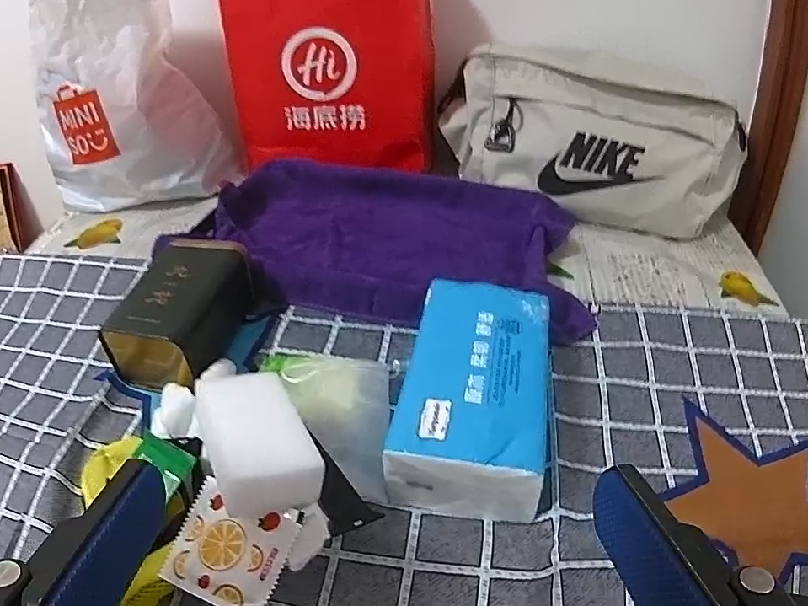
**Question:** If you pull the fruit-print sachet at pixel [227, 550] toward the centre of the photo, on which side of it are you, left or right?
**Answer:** Right

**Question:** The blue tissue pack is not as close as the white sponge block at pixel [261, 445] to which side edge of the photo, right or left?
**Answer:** Left

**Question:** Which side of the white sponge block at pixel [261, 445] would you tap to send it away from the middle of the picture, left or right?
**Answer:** Right

